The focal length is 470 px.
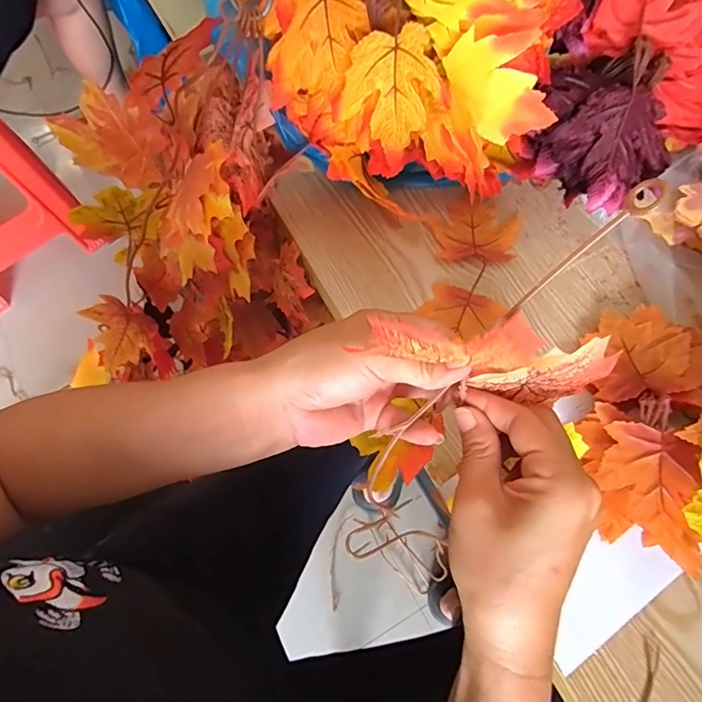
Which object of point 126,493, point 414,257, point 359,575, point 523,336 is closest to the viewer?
point 523,336

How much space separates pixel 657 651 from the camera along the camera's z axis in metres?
0.309

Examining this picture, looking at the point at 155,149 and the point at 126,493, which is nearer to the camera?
the point at 126,493

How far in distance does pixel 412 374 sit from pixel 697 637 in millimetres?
275

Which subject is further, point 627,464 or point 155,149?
point 155,149

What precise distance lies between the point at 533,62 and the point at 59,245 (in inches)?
52.89

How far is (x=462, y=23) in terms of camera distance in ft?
1.139

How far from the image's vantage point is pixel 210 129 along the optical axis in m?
0.381

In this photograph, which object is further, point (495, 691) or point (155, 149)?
point (155, 149)

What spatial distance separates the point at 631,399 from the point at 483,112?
241 millimetres

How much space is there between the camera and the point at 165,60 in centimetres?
34.4

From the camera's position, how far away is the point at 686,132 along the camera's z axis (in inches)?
16.48

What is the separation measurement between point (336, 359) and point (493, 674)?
0.521 ft

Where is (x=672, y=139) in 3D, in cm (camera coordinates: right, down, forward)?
(29.4, -19.3, 42.8)

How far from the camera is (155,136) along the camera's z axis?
36.4 centimetres

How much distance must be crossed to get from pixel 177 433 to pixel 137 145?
24.3 cm

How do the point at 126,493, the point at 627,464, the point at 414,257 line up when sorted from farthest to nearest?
1. the point at 414,257
2. the point at 627,464
3. the point at 126,493

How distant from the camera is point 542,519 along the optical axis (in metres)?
0.208

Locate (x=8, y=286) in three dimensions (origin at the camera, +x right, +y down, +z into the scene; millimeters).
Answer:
(-906, -171, 1240)

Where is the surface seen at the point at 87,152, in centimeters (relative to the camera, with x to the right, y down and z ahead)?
(-20.7, -15.7, 37.0)

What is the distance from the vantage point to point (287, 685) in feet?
1.686

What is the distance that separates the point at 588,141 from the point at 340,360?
310 millimetres

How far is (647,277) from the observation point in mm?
417
